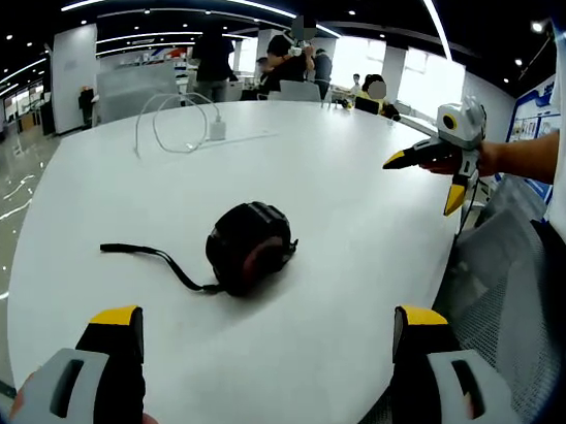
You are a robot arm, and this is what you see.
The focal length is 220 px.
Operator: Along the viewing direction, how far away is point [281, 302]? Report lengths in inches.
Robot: 8.8 in
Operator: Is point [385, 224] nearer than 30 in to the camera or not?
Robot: yes
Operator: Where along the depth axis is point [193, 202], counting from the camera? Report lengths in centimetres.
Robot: 33.9 cm
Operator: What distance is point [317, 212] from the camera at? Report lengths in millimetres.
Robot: 365 mm
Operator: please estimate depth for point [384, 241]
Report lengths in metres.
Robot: 0.324 m
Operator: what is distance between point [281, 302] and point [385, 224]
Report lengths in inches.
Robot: 9.7 in
